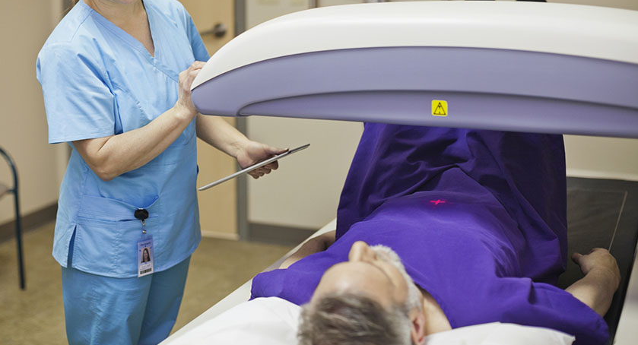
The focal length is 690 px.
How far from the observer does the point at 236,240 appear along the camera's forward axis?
3.56 m

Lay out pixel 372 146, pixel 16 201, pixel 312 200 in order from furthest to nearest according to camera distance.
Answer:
1. pixel 312 200
2. pixel 16 201
3. pixel 372 146

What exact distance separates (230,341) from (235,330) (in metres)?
0.02

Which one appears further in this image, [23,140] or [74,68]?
[23,140]

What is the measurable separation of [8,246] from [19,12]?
3.80ft

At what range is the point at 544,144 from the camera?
5.24 feet

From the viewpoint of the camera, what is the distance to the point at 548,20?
103 centimetres

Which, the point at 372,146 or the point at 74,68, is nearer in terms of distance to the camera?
the point at 74,68

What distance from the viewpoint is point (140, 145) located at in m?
1.36

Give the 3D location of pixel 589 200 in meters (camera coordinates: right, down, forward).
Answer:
(0.82, 0.09, 2.09)

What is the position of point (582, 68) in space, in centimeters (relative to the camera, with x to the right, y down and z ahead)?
(38, -15, 100)

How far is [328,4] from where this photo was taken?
3053 mm

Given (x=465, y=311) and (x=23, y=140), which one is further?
(x=23, y=140)

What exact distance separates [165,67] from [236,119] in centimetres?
182

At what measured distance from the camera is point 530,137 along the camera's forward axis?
1.58m

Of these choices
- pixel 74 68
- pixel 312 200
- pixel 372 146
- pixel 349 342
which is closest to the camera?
pixel 349 342

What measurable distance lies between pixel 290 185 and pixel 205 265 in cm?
57

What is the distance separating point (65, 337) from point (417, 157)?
1.61 m

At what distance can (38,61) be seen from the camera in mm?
1371

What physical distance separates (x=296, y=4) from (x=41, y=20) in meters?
1.40

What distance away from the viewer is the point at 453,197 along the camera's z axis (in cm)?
142

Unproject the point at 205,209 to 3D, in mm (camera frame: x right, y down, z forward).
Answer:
(-589, 192, 3565)

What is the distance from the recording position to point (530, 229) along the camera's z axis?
1.45 m
